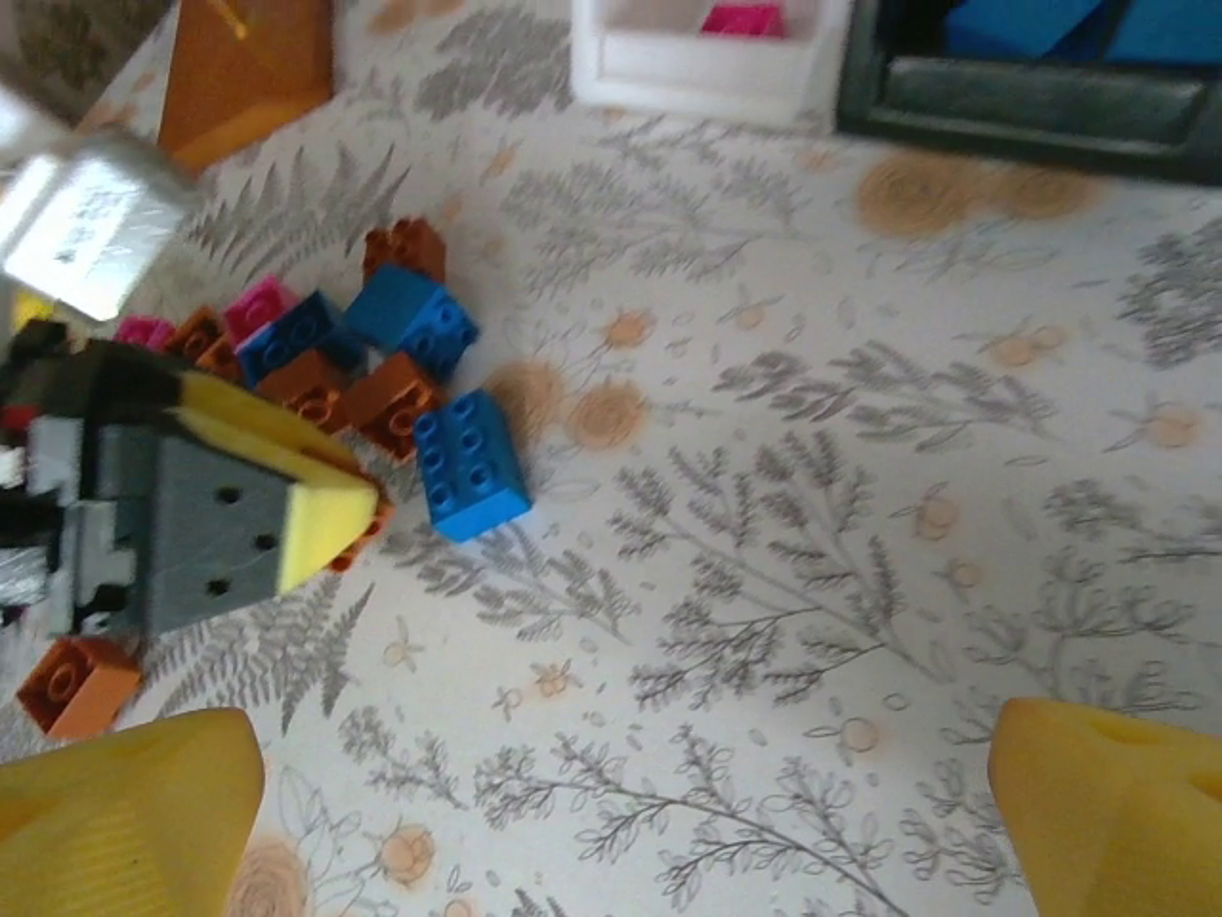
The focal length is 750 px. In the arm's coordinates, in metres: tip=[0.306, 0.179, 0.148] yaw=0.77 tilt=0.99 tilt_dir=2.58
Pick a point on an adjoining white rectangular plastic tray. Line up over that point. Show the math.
Adjoining white rectangular plastic tray: at (642, 56)
Spot straight below the gripper: (791, 810)
Error right in the picture ≈ -0.015 m
Error up in the picture ≈ 0.275 m
Picture right, in the arm's axes = (cos(yaw), sin(yaw)) = (cos(0.77), sin(0.77)) = (0.718, 0.696)
Picture up, in the arm's axes = (-sin(yaw), cos(yaw)) = (-0.696, 0.718)
Move = error right * picture right + error up * picture up = -0.015 * (0.718, 0.696) + 0.275 * (-0.696, 0.718) = (-0.202, 0.187) m
Target = tip + move = (0.306, 0.179) + (-0.202, 0.187) = (0.104, 0.366) m
Length of the move = sqrt((-0.202)^2 + 0.187^2) = 0.275 m
Lined up before moving (within 0.02 m)? 0.275 >= 0.02, so no
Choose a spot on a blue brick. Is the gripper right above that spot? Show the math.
Blue brick: at (468, 467)
Spot straight below the gripper: (791, 810)
Error right in the picture ≈ -0.096 m
Error up in the picture ≈ 0.115 m
Picture right, in the arm's axes = (cos(yaw), sin(yaw)) = (cos(0.77), sin(0.77)) = (0.718, 0.696)
Picture up, in the arm's axes = (-sin(yaw), cos(yaw)) = (-0.696, 0.718)
Move = error right * picture right + error up * picture up = -0.096 * (0.718, 0.696) + 0.115 * (-0.696, 0.718) = (-0.149, 0.016) m
Target = tip + move = (0.306, 0.179) + (-0.149, 0.016) = (0.157, 0.195) m
Length of the move = sqrt((-0.149)^2 + 0.016^2) = 0.150 m
Lined up (within 0.02 m)? 0.150 >= 0.02, so no
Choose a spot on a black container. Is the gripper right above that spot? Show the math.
Black container: at (1079, 115)
Spot straight below the gripper: (791, 810)
Error right in the picture ≈ 0.118 m
Error up in the picture ≈ 0.182 m
Picture right, in the arm's axes = (cos(yaw), sin(yaw)) = (cos(0.77), sin(0.77)) = (0.718, 0.696)
Picture up, in the arm's axes = (-sin(yaw), cos(yaw)) = (-0.696, 0.718)
Move = error right * picture right + error up * picture up = 0.118 * (0.718, 0.696) + 0.182 * (-0.696, 0.718) = (-0.042, 0.213) m
Target = tip + move = (0.306, 0.179) + (-0.042, 0.213) = (0.264, 0.392) m
Length of the move = sqrt((-0.042)^2 + 0.213^2) = 0.217 m
Lined up (within 0.02 m)? 0.217 >= 0.02, so no
